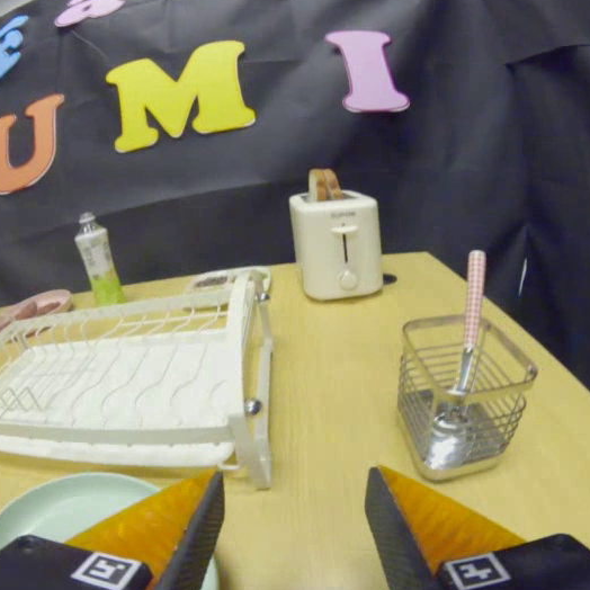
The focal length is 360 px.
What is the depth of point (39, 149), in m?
0.633
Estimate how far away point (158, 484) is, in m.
0.255
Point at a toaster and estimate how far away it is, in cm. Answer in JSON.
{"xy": [336, 243], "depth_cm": 50.1}
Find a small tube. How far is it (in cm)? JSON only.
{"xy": [98, 259], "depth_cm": 58.1}
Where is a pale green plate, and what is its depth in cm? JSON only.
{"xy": [63, 510], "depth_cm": 21.5}
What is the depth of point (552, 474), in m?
0.219
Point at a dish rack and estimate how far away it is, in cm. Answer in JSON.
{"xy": [109, 382], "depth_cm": 38.2}
